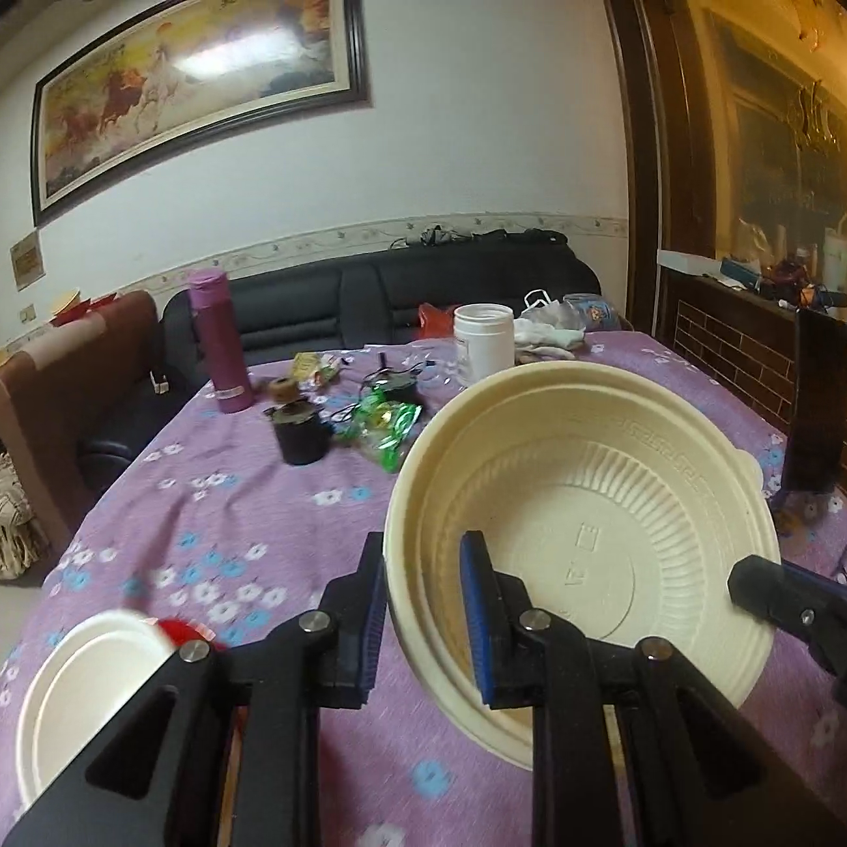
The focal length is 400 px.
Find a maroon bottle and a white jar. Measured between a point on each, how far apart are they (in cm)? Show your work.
Maroon bottle: pixel (206, 287), depth ≈ 47.8 cm
White jar: pixel (485, 342), depth ≈ 51.9 cm
Gap in the image plane ≈ 40.1 cm
Depth gap = 51.9 - 47.8 = 4.1 cm
Total distance = √(gap in the image plane² + depth gap²) = √(40.1² + 4.1²) = 40.3 cm
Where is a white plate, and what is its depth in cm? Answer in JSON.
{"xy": [601, 489], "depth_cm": 16.6}
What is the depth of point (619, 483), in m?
0.17
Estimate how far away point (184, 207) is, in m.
1.36
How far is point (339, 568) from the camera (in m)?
0.31
